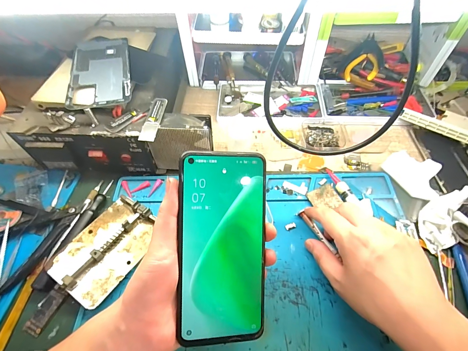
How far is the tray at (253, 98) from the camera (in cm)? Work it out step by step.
Edges: (218, 102), (316, 98)
Actual size: about 17.6 cm
Size in pixels = sqrt((316 - 218)^2 + (102 - 98)^2) = 98 px
Focal length: about 260 px
Depth = focal length * actual size / size in pixels = 260 * 17.6 / 98 = 46.7 cm
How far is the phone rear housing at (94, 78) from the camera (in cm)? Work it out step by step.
Edges: (98, 40), (98, 107)
Actual size: about 9.0 cm
Size in pixels = 107 - 40 = 67 px
Depth = focal length * actual size / size in pixels = 260 * 9.0 / 67 = 34.9 cm
